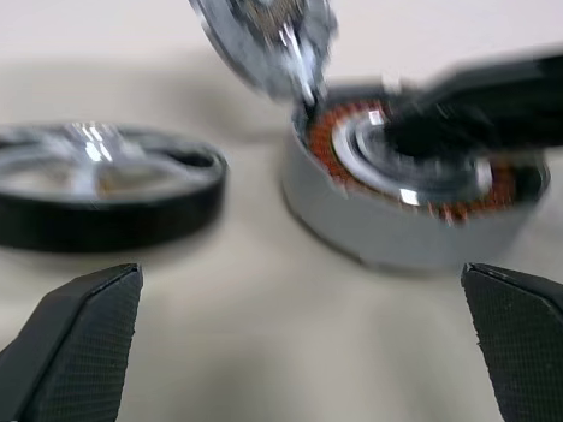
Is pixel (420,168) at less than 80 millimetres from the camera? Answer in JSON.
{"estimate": false}

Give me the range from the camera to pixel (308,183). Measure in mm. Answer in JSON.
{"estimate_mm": 166}

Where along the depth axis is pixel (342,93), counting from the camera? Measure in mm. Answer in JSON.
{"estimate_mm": 207}

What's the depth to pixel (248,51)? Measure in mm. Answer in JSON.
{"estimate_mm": 170}

